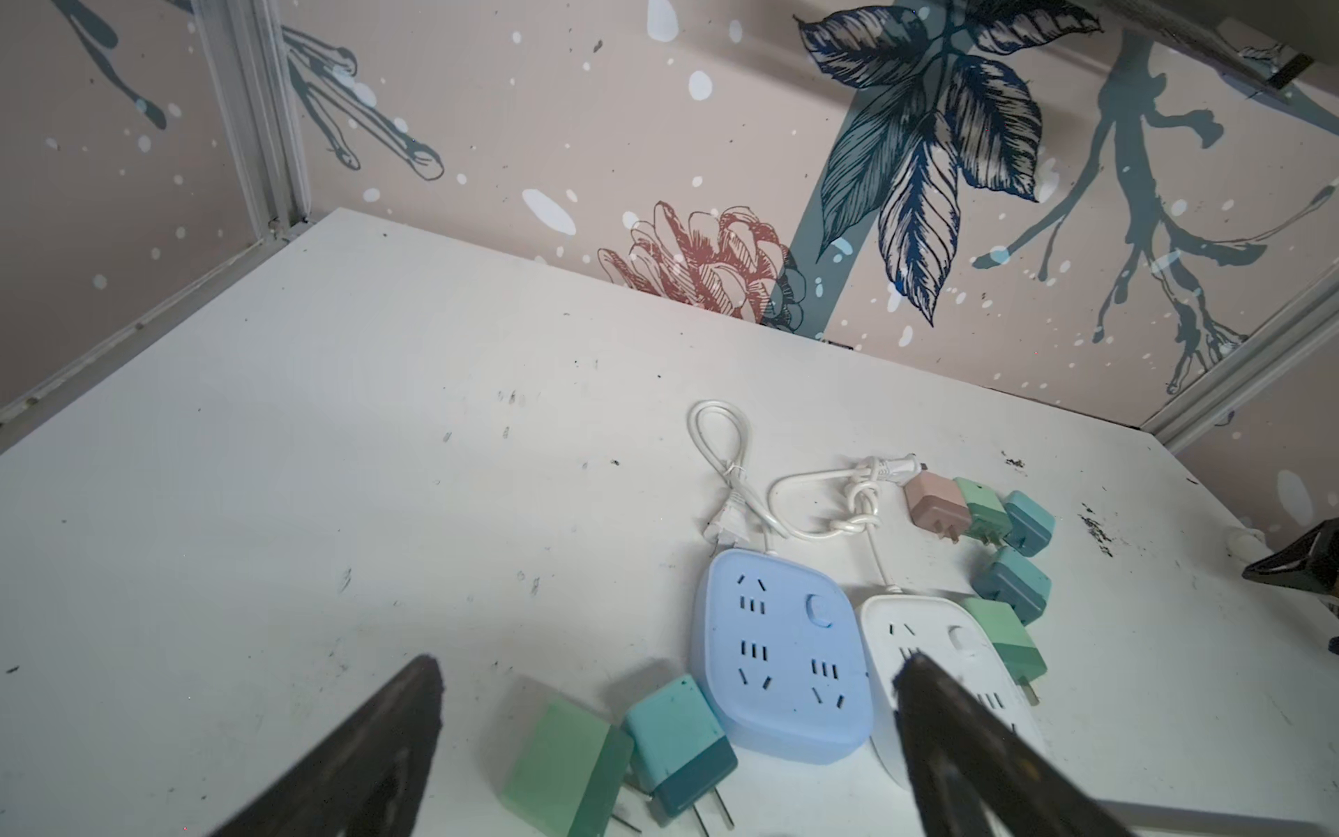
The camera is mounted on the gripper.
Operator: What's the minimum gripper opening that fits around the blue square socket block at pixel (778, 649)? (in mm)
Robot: Close to 102 mm.
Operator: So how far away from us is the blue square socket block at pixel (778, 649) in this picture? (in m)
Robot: It's roughly 0.261 m from the lens.
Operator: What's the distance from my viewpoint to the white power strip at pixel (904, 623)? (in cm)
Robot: Roughly 29.7 cm.
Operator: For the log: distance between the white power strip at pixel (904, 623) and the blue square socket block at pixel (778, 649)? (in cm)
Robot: About 9.5 cm apart.
